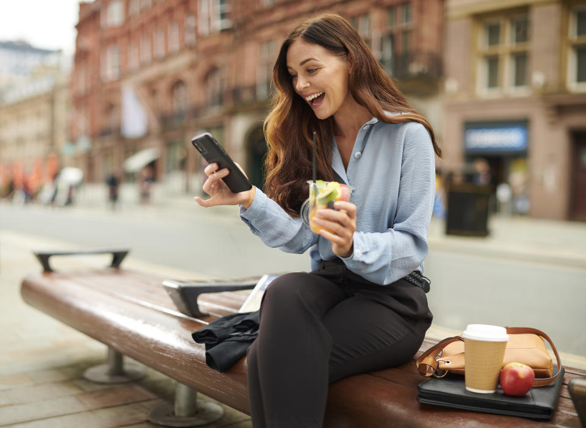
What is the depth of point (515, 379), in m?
1.412
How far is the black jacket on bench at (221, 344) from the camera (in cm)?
195.4
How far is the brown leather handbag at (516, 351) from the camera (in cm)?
157.2
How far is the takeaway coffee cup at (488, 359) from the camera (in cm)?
144.1
